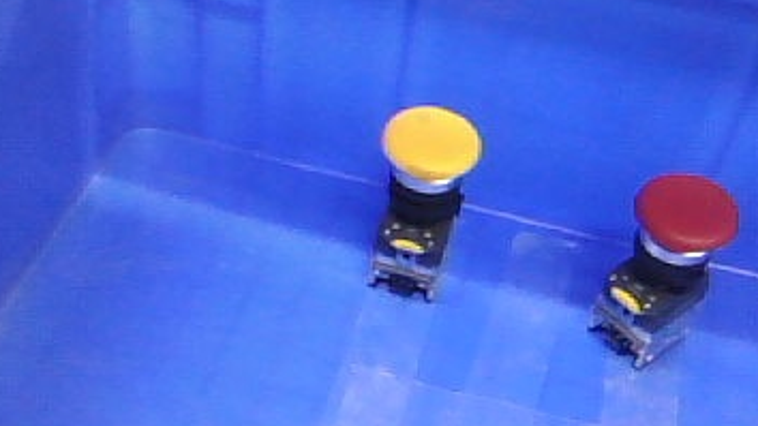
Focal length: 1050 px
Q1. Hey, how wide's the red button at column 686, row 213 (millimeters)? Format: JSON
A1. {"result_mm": 38}

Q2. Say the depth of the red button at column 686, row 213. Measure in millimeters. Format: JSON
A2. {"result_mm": 395}

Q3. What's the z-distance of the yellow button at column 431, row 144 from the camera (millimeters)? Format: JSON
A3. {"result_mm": 406}

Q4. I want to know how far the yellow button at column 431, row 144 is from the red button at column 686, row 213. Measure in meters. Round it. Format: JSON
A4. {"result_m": 0.10}

